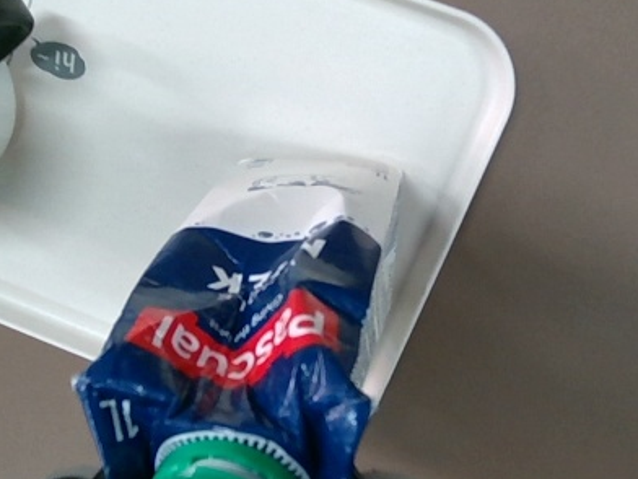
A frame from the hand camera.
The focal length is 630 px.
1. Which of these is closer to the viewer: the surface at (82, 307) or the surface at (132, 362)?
The surface at (132, 362).
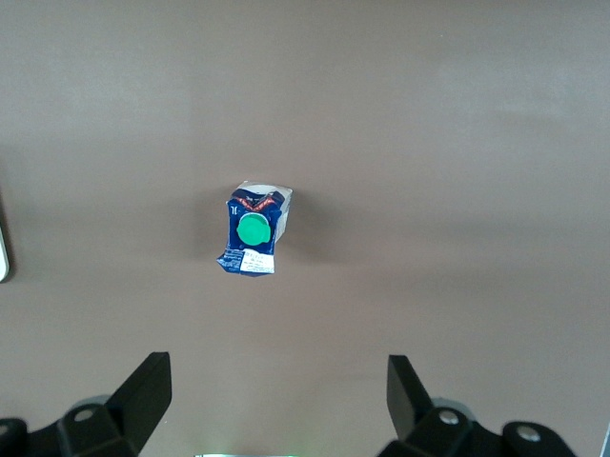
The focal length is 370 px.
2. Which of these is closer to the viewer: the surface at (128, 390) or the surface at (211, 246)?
The surface at (128, 390).
